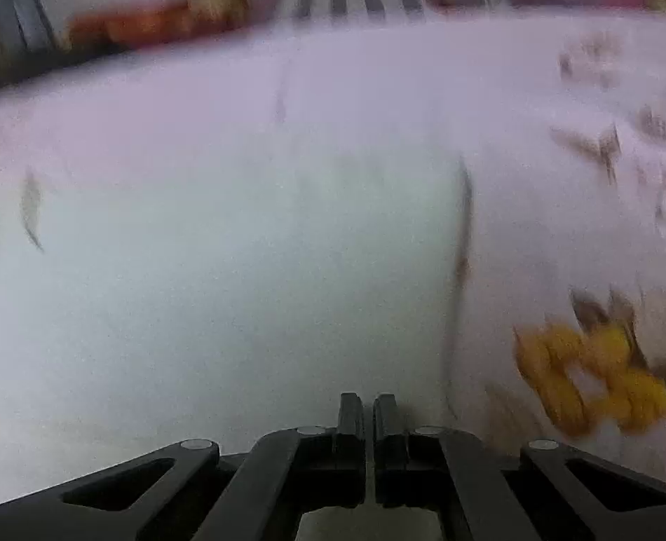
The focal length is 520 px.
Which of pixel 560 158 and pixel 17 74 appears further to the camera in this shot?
pixel 17 74

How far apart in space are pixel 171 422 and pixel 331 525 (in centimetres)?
7.4

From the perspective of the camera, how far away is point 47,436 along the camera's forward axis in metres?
0.178

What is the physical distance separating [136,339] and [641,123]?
313 millimetres

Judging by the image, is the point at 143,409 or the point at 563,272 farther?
the point at 563,272

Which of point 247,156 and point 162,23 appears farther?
point 162,23

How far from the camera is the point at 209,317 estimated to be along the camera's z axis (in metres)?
0.212

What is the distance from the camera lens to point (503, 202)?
243 millimetres

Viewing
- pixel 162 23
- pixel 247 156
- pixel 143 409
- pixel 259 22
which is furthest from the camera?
pixel 259 22

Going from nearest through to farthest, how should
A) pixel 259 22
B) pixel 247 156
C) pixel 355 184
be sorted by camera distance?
pixel 355 184 → pixel 247 156 → pixel 259 22

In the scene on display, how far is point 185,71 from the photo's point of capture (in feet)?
1.329

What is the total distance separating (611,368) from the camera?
174 millimetres

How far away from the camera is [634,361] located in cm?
17.5

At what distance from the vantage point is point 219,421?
0.177m

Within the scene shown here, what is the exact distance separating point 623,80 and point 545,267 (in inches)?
8.44

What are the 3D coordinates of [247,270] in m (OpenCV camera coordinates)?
(-0.037, 0.000, 0.228)

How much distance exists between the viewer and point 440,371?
183mm

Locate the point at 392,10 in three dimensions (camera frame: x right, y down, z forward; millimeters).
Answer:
(147, -687, 1261)

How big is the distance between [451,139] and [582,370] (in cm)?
15.9

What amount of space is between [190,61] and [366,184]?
0.256 meters

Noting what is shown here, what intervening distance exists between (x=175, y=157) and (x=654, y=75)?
0.350 metres

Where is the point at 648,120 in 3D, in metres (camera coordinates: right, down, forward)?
(0.202, -0.099, 0.284)

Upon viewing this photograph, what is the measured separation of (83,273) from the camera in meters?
0.244
